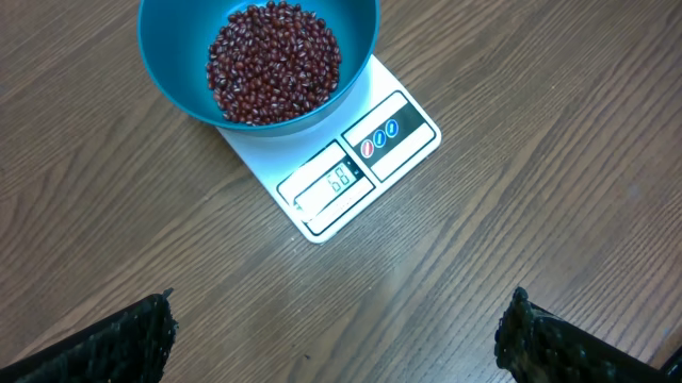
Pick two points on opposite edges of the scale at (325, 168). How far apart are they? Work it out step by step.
Physical span ≈ 15.2 cm
Opposite edges: (267, 189), (398, 80)
Span in the image = sqrt((398 - 267)^2 + (189 - 80)^2) = 170 px
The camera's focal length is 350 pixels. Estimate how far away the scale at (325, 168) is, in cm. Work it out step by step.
Distance = focal length * physical span / span in the image = 350 * 15.2 / 170 = 31.3 cm
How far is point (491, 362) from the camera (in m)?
0.287
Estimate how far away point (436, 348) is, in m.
0.289
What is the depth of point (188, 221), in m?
0.311
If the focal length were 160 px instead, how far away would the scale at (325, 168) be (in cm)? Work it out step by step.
Distance = focal length * physical span / span in the image = 160 * 15.2 / 170 = 14.3 cm
